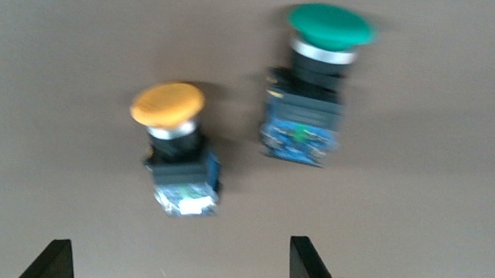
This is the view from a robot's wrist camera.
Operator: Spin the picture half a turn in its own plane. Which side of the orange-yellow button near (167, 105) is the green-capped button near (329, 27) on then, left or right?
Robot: left
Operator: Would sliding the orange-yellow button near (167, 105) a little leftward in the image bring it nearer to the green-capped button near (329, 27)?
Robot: no
